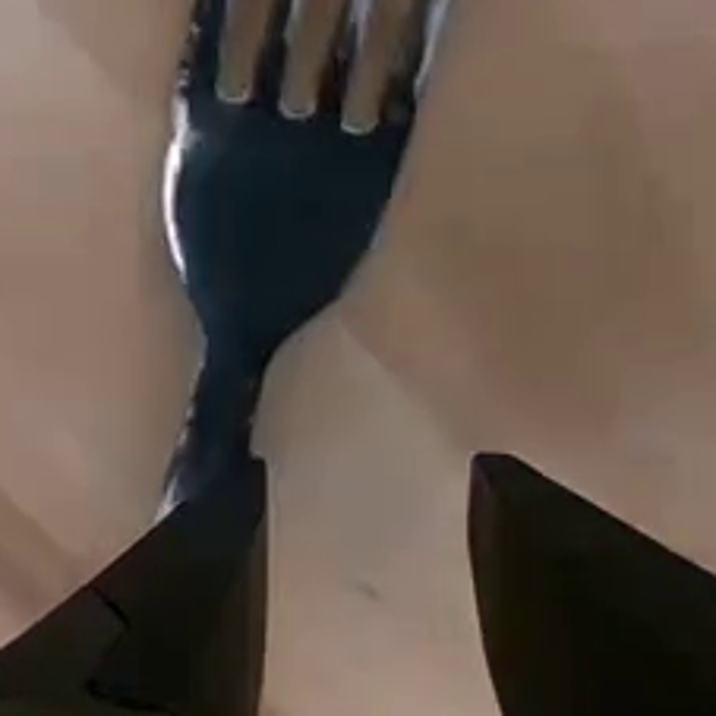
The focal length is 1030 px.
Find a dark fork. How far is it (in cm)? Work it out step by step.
Location: (279, 175)
Endpoints: (179, 98), (408, 139)
Apparent span = sqrt((408 - 179)^2 + (139 - 98)^2) = 233 px
Physical span: about 2.3 cm
Distance = focal length * physical span / apparent span = 1030 * 2.3 / 233 = 10.2 cm
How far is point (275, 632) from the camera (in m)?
0.125
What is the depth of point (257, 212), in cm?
10.6
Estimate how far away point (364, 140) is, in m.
0.103
